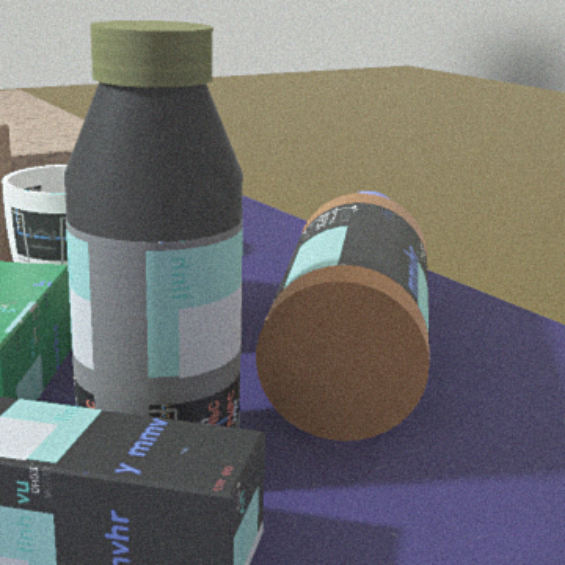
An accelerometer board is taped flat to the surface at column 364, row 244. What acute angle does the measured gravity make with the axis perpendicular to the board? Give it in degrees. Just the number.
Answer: 7
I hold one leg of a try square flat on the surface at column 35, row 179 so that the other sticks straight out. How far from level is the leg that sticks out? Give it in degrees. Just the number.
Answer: 0
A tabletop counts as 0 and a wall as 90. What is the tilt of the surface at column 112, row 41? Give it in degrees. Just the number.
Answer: 90
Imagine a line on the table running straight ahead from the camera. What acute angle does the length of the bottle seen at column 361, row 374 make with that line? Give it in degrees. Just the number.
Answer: 7
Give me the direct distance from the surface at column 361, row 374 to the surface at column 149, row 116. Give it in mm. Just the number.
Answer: 100
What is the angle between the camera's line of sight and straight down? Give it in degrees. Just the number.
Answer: 70
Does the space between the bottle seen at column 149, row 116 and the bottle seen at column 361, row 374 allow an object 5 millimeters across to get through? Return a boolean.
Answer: true
